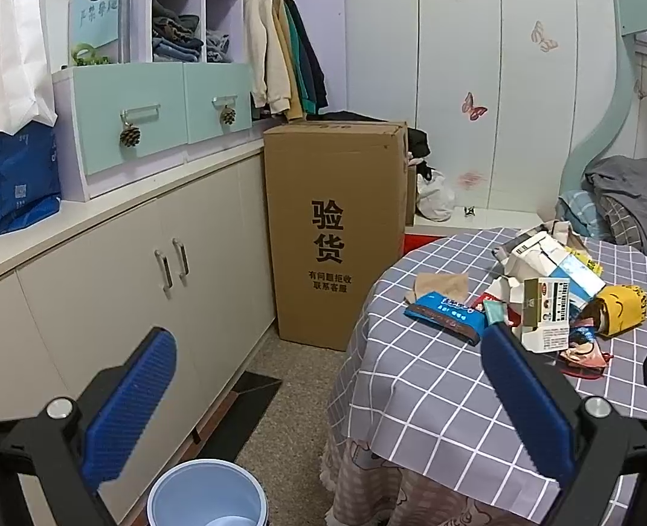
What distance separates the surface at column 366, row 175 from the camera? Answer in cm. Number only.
109.8

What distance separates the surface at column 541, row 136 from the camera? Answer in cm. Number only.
146.3

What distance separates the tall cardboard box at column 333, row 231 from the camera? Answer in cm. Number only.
121.1

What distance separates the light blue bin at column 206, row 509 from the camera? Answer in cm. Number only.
72.8

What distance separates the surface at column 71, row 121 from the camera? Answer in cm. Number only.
59.9

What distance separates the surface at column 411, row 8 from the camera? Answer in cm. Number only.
138.1

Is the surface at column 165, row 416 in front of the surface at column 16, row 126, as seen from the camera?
No

